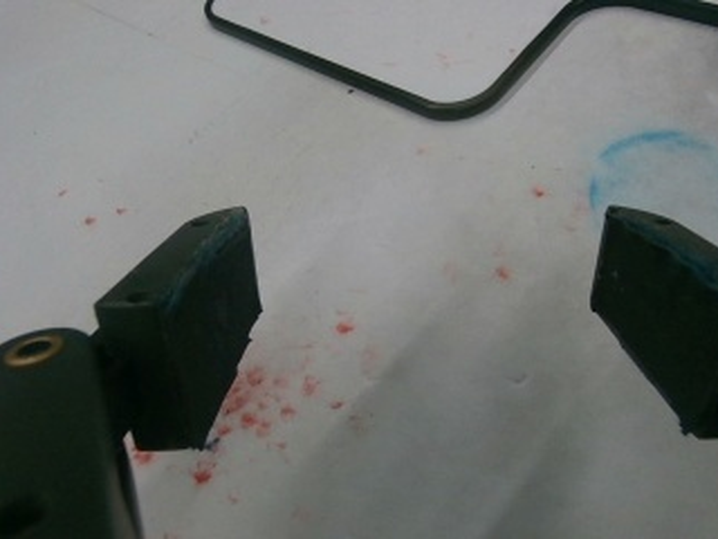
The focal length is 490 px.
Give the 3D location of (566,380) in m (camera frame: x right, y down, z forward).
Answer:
(0.050, 0.027, 0.112)

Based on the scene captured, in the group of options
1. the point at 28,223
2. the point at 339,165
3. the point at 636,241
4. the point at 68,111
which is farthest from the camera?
the point at 68,111

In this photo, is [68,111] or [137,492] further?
[68,111]

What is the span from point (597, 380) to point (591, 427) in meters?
0.011

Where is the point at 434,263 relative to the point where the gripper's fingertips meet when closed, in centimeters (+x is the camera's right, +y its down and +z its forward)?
(0.7, 0.3, 3.1)

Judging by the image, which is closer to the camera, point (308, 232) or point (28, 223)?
point (308, 232)

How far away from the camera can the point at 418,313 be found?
131 mm

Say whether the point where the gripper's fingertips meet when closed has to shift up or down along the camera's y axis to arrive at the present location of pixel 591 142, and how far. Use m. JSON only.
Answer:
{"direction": "up", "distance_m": 0.035}

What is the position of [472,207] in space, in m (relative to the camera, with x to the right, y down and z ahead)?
(0.034, -0.018, 0.144)

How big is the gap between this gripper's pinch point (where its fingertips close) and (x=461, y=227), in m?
0.039

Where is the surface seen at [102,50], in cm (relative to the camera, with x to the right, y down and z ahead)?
(-12.4, -10.7, 24.8)

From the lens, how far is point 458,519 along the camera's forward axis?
104 mm

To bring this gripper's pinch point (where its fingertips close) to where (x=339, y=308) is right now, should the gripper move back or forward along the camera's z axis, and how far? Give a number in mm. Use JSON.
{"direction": "forward", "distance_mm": 32}

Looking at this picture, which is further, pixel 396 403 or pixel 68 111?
pixel 68 111

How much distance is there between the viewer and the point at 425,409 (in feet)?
0.387

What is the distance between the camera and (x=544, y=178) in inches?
5.59

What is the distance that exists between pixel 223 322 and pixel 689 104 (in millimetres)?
149

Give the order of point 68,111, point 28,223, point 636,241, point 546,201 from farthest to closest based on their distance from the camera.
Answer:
point 68,111
point 28,223
point 546,201
point 636,241

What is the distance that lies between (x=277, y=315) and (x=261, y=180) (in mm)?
54

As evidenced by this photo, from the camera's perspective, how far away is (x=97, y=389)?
6.5 cm

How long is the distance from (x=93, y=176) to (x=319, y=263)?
110 mm

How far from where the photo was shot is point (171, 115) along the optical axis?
205mm

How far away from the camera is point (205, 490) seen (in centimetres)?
12.3

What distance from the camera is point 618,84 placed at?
15.3 centimetres

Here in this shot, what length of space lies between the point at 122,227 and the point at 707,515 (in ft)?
0.614

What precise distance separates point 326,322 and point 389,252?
27 mm

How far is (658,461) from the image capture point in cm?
9.8
